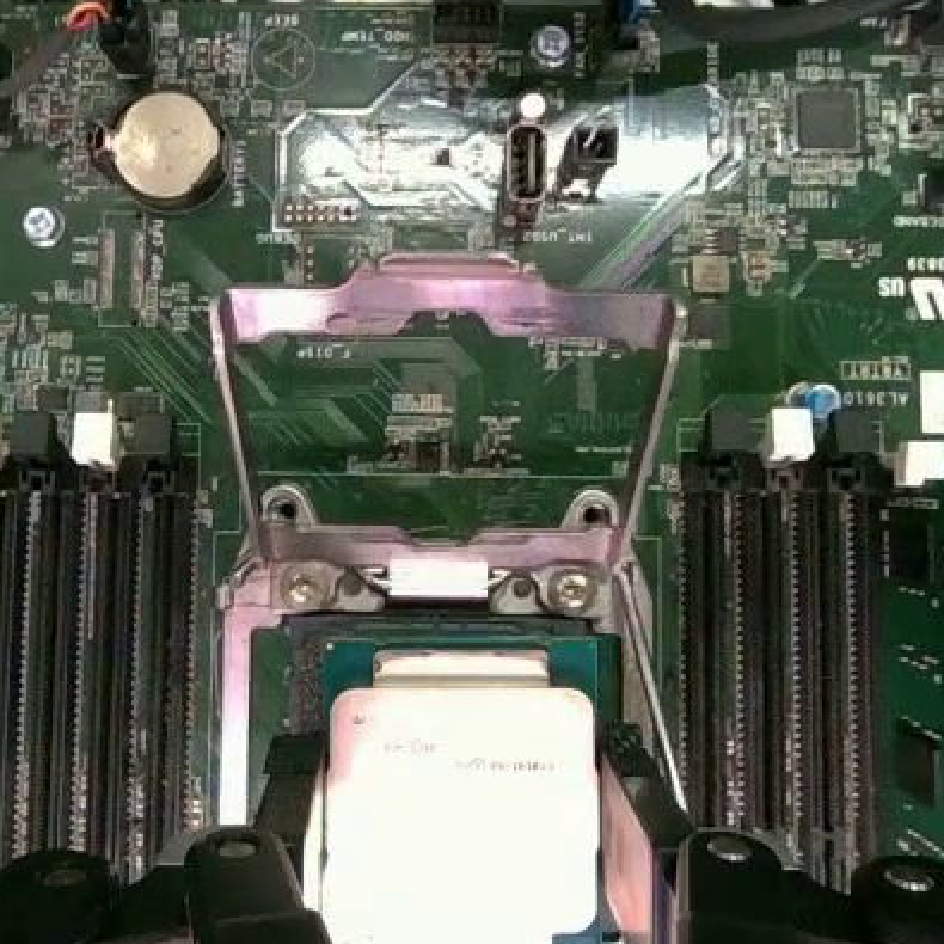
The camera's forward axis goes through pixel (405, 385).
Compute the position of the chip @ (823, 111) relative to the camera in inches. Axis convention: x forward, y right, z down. (7.0, 3.1, -2.0)
